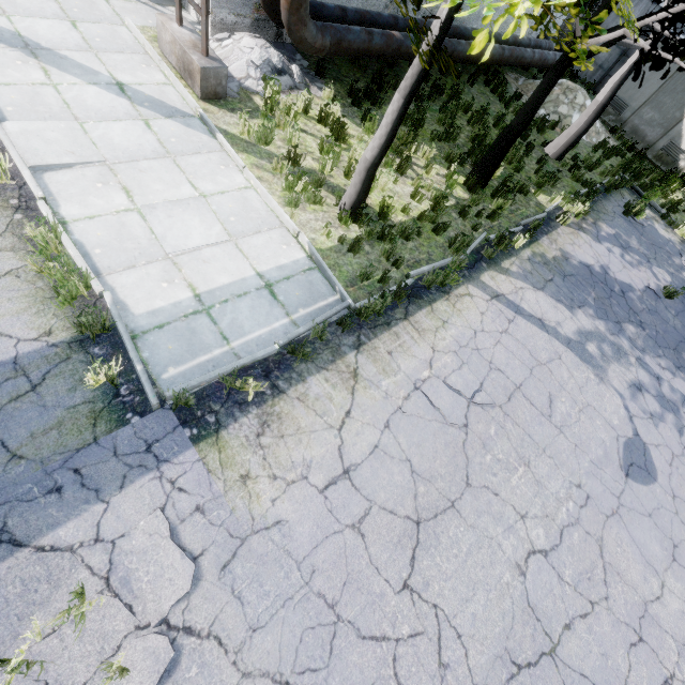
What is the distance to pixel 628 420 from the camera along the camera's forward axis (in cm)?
673

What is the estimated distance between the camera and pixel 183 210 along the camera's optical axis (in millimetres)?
5387

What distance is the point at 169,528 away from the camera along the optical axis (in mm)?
3402

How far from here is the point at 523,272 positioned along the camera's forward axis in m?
7.99

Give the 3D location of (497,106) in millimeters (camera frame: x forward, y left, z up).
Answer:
(12859, -5807, 8861)

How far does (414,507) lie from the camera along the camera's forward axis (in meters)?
4.41

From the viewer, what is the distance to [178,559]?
330 centimetres

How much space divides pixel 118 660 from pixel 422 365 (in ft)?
15.6

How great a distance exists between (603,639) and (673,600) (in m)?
1.67

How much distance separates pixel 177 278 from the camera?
482 cm

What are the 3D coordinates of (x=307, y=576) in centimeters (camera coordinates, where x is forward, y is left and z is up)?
(366, 37, -250)

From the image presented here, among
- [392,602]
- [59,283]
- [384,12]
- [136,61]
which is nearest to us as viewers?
[392,602]

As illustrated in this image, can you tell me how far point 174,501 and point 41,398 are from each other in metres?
1.78

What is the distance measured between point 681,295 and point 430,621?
12220 mm

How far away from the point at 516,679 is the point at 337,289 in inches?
213

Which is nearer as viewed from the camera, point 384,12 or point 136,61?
point 136,61

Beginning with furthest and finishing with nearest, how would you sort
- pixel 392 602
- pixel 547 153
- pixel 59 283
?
pixel 547 153 → pixel 59 283 → pixel 392 602

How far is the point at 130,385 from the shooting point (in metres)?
3.95

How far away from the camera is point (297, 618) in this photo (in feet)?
11.3

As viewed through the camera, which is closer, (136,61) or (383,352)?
(383,352)

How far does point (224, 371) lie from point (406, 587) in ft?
10.9

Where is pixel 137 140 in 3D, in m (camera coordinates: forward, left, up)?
(5.81, 3.48, 3.42)

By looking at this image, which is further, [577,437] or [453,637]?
[577,437]
